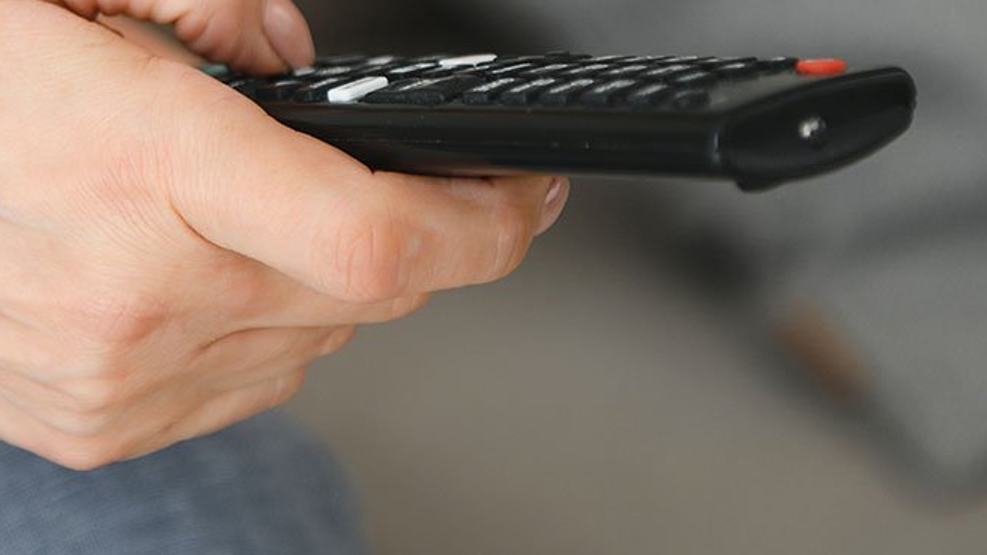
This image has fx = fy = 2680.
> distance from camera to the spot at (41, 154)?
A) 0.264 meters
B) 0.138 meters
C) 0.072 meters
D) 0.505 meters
D) 0.505 meters
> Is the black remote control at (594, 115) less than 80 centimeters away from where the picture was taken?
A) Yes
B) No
A) Yes
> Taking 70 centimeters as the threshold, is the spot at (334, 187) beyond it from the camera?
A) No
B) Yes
A) No
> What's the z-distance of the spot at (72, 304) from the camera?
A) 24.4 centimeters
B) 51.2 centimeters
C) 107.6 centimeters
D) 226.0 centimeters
B) 51.2 centimeters
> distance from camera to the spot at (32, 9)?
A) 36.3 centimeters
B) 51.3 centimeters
B) 51.3 centimeters
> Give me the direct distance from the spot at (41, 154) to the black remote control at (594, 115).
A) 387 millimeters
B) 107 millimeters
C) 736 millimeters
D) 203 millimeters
B) 107 millimeters
